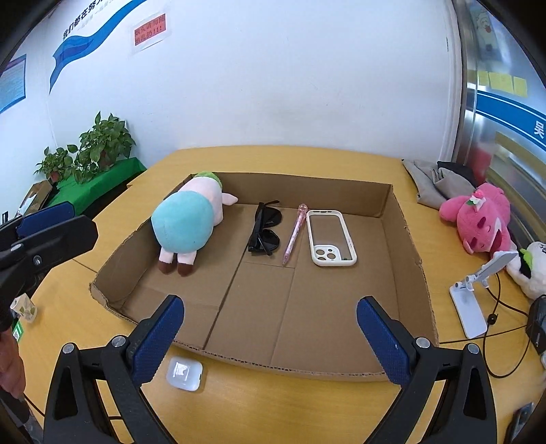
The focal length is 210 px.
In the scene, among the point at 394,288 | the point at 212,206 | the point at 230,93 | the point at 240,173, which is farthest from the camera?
the point at 230,93

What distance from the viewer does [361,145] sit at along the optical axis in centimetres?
75.6

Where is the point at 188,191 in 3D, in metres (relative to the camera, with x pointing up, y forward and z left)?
(0.074, 0.329, 0.137)

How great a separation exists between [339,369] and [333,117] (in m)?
0.82

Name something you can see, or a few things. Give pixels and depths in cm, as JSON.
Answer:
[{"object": "yellow table", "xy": [273, 406], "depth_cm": 17.7}, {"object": "pink pen", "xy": [293, 236], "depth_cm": 36.9}, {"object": "cardboard box", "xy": [400, 220], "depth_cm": 29.7}, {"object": "small white earbud case", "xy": [184, 372], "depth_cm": 19.6}, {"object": "white phone case", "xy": [330, 237], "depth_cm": 36.9}]

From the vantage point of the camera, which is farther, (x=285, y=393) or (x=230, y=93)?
(x=230, y=93)

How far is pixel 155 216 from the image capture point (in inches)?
11.48

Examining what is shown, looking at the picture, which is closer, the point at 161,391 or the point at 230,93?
the point at 161,391

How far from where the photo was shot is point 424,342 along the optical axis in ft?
0.20

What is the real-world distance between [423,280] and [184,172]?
29.71 inches

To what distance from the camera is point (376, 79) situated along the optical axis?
0.56 m

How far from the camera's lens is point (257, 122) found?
2.641 feet

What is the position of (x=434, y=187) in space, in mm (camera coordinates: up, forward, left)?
(140, 469, -483)

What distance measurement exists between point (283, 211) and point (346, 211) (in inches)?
5.22

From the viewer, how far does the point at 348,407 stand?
165 mm

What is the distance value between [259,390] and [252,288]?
147 millimetres

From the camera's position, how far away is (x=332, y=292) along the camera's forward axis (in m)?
0.28

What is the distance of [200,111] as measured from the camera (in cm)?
81.4
